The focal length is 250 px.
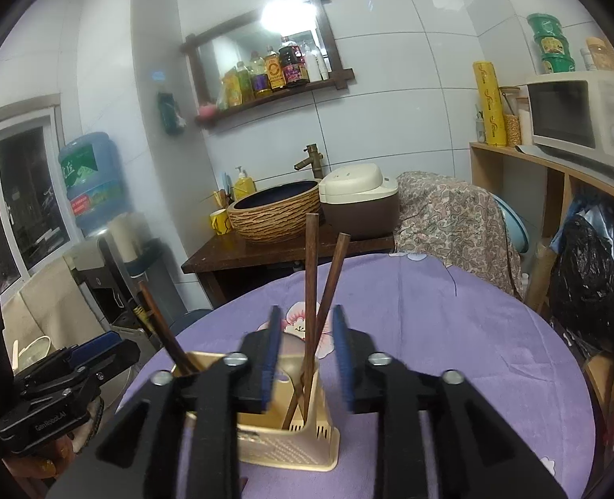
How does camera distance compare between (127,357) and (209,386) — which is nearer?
(209,386)

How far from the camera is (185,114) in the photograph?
95.1 centimetres

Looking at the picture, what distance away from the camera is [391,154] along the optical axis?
1.01 metres

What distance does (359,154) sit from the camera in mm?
1036

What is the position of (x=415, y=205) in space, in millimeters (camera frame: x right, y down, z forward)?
(344, -140, 723)

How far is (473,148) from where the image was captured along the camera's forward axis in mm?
886

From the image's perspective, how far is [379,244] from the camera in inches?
27.53

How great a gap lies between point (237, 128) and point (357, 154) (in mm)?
592

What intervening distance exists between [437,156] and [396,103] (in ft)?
1.01

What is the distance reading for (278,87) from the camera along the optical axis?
875mm

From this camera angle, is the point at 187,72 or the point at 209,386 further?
the point at 187,72

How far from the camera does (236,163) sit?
3.762 feet

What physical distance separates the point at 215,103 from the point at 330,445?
51.20 inches

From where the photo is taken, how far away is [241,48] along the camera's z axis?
86.7 centimetres

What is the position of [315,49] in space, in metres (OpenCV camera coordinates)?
(0.038, -0.858, 0.799)

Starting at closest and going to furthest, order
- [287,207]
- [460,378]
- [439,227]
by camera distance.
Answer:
[460,378], [439,227], [287,207]

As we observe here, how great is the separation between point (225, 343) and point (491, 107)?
116.4 centimetres

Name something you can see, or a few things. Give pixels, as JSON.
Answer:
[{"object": "brown chopstick", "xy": [311, 288]}]
